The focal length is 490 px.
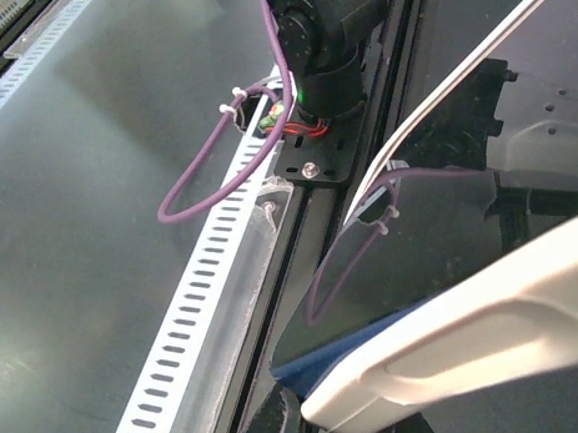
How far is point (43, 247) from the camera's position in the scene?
46.7 cm

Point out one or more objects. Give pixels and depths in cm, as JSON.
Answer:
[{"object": "white case", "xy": [527, 320], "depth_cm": 4.6}]

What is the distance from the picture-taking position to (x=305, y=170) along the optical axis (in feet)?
1.425

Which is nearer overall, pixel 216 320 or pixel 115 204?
pixel 216 320

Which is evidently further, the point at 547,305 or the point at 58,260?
the point at 58,260

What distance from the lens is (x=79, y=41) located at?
2.263 feet

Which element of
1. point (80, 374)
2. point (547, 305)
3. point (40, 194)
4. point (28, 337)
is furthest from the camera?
point (40, 194)

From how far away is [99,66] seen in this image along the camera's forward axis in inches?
25.20

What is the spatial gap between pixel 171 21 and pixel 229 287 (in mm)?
434

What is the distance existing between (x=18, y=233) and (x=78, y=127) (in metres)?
0.146

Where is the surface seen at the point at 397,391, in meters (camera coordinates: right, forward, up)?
(0.014, 0.063, -0.023)

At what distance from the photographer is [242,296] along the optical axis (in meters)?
0.385

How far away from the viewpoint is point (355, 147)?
44.0cm

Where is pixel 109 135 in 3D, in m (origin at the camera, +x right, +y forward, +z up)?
(-0.195, 0.548, 0.088)

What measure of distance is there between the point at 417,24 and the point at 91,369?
487 millimetres

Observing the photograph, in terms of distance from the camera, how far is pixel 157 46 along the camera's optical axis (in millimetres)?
638

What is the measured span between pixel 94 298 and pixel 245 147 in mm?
195

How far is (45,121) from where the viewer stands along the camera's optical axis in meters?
0.592
